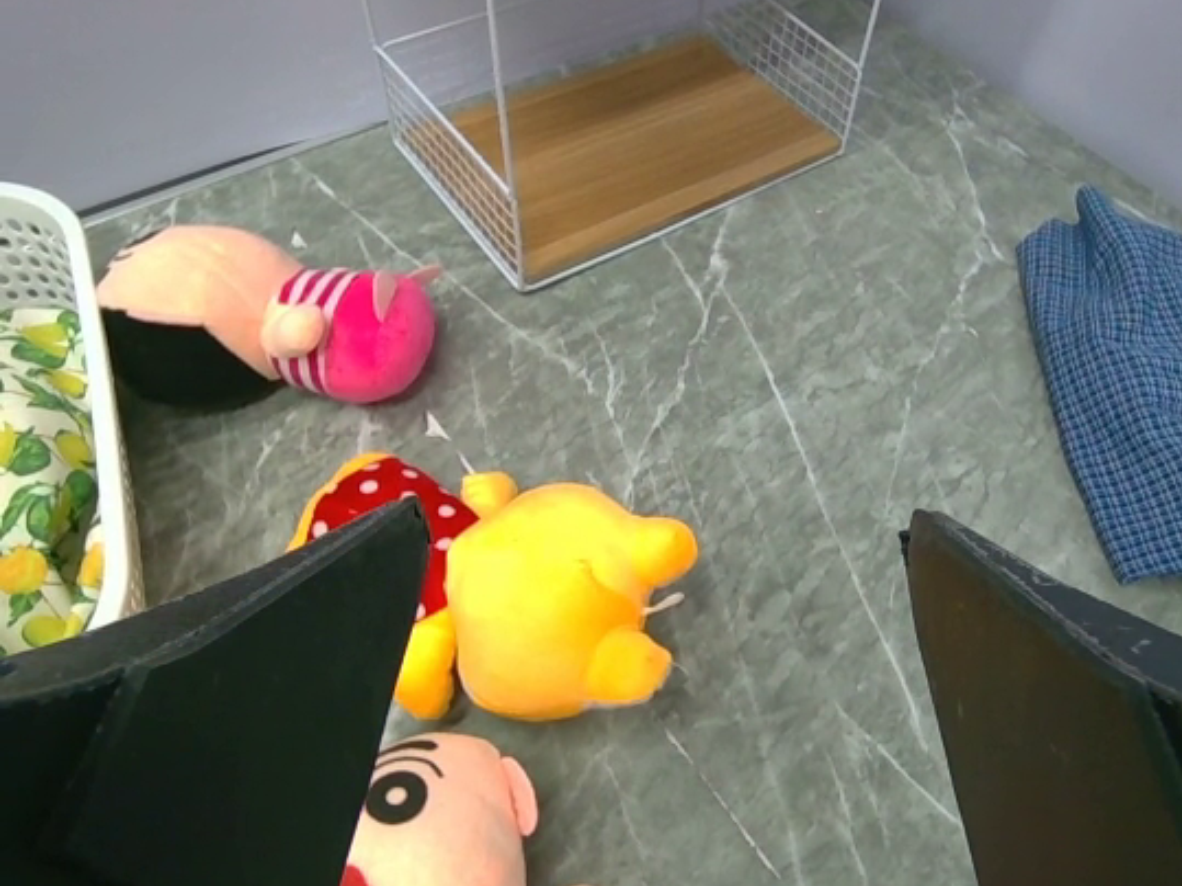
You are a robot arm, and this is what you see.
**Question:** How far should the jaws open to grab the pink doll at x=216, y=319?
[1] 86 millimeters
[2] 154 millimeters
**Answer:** 1

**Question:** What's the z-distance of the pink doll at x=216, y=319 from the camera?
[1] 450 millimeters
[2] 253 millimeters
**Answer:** 1

